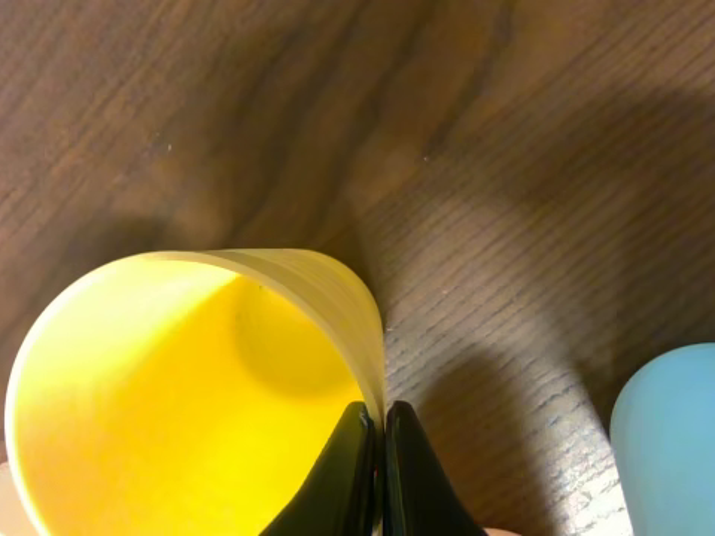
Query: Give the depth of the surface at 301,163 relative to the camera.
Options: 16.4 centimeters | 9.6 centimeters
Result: 16.4 centimeters
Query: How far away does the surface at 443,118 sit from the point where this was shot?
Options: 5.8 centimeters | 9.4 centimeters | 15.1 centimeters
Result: 15.1 centimeters
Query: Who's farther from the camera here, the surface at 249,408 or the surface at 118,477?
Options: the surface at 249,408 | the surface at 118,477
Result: the surface at 249,408
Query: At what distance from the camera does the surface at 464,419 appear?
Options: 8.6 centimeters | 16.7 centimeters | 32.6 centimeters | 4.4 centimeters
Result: 16.7 centimeters
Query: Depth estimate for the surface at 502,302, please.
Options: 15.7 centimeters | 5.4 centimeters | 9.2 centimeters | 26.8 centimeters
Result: 15.7 centimeters
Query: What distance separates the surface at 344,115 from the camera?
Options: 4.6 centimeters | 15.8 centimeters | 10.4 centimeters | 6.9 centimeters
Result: 15.8 centimeters
